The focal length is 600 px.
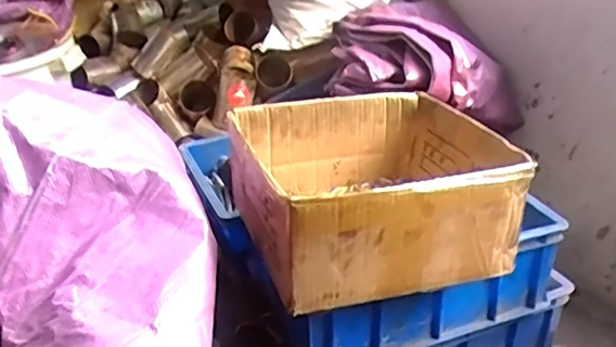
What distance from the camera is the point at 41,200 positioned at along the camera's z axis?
0.637 m

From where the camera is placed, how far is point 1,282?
0.626 meters

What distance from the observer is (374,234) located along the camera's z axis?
63.0 centimetres

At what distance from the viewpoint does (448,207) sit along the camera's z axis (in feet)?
2.117

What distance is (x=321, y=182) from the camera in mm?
907

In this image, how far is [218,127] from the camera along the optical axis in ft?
4.632

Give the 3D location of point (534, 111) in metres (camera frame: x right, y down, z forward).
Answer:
(0.498, -0.137, 1.330)

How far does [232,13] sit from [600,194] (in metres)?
1.006

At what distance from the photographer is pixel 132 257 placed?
2.057ft

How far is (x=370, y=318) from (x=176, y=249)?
26.5 centimetres

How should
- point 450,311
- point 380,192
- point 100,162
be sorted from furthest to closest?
1. point 450,311
2. point 100,162
3. point 380,192

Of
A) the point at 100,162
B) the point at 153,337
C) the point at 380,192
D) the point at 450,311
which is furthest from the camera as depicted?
the point at 450,311

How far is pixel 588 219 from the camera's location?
1269 millimetres

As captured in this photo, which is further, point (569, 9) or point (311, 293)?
point (569, 9)

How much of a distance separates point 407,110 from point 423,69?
29.4 centimetres

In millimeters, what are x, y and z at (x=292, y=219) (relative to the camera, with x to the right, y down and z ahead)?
(-16, 46, 604)

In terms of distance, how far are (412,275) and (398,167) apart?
27.8 cm

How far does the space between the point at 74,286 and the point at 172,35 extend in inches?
41.21

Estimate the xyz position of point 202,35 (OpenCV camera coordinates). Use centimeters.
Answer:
(-27.4, -35.9, 156.5)

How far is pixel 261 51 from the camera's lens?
4.855ft

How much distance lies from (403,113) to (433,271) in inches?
11.61

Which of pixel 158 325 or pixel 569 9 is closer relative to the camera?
pixel 158 325

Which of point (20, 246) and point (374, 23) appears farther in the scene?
point (374, 23)
